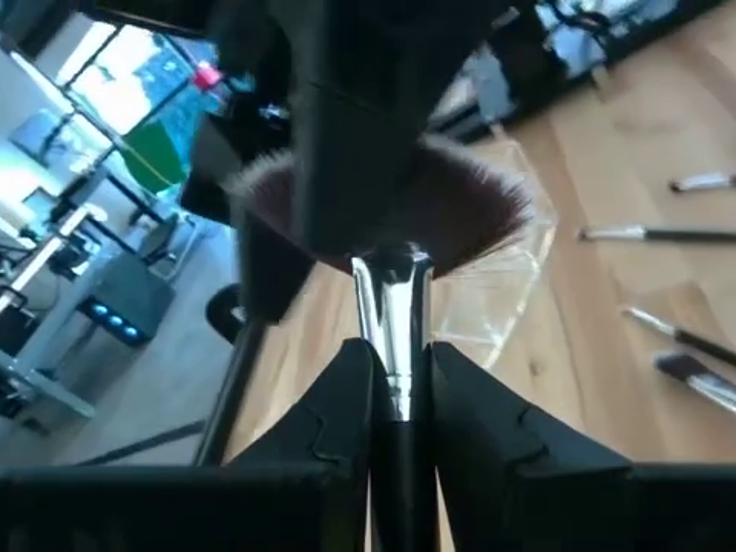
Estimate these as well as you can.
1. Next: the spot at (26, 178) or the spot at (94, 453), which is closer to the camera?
The spot at (94, 453), by the look of it.
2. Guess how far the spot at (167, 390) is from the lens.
About 267 cm from the camera.
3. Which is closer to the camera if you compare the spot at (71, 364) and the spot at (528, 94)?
The spot at (528, 94), by the look of it.
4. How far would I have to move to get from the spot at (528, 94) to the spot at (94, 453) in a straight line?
~300 cm
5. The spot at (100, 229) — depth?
The spot at (100, 229) sits about 379 cm away.
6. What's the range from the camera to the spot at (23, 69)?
Its depth is about 418 cm.
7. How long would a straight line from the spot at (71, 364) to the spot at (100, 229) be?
Around 107 cm.
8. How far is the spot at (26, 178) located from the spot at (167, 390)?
That's roughly 253 cm.
